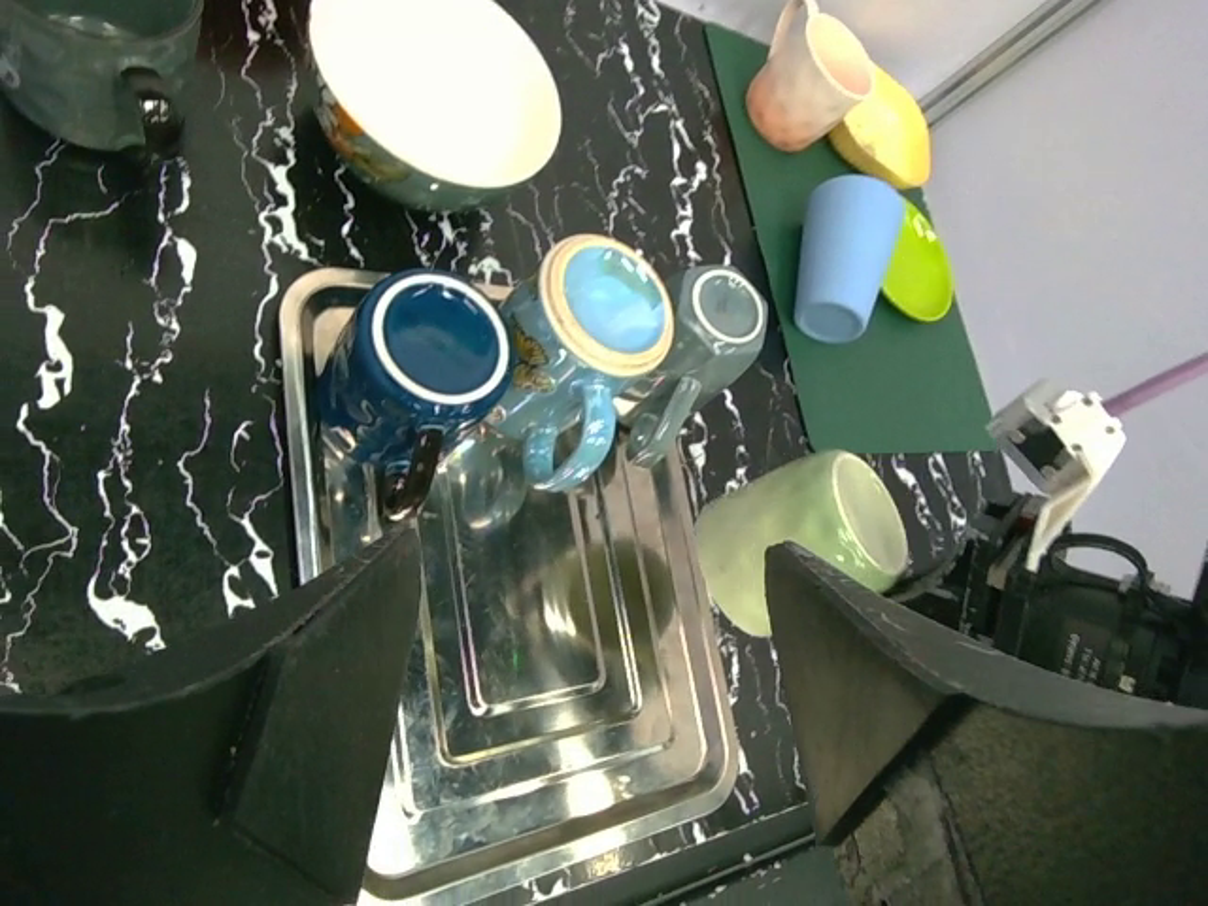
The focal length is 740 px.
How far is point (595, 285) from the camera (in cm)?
38.7
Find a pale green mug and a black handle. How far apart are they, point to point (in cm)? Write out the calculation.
Pale green mug: pixel (823, 501), depth ≈ 37.5 cm
Black handle: pixel (157, 112), depth ≈ 33.4 cm
Offset in the image plane ≈ 36.5 cm
Depth offset = 37.5 − 33.4 = 4.1 cm
Straight-line distance = √(offset in the image plane² + depth offset²) = √(36.5² + 4.1²) = 36.7 cm
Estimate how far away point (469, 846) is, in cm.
38.0
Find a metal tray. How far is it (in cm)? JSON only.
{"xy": [569, 725], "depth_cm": 43.0}
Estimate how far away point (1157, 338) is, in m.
0.715
